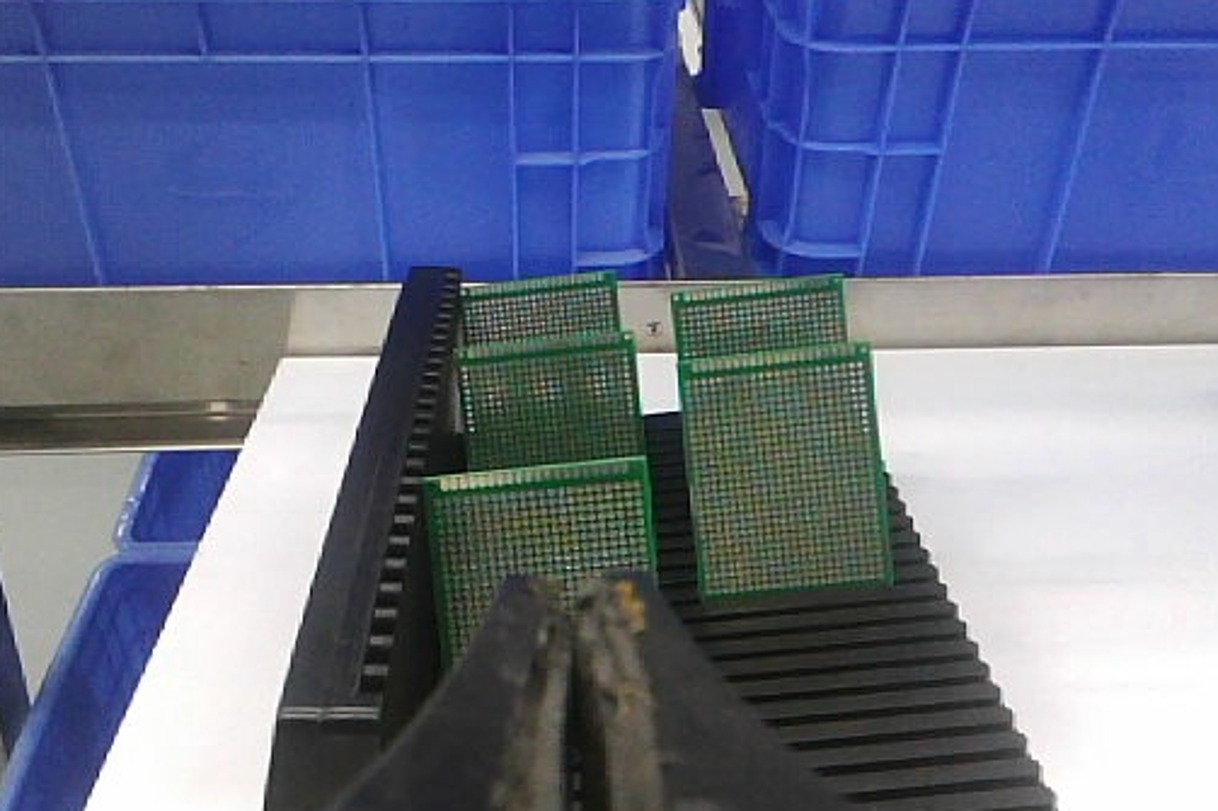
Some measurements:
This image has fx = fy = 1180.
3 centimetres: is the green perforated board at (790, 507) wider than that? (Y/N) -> Y
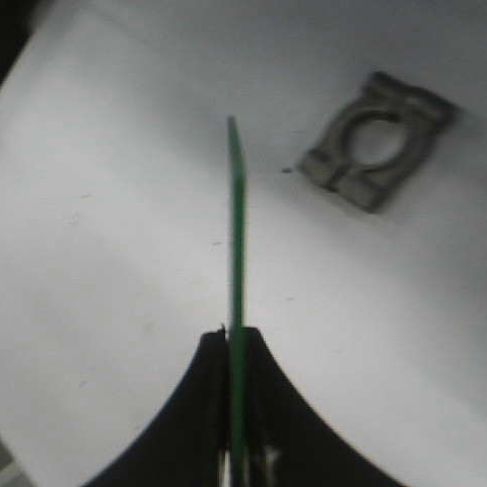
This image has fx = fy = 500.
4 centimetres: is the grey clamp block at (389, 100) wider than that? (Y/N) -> Y
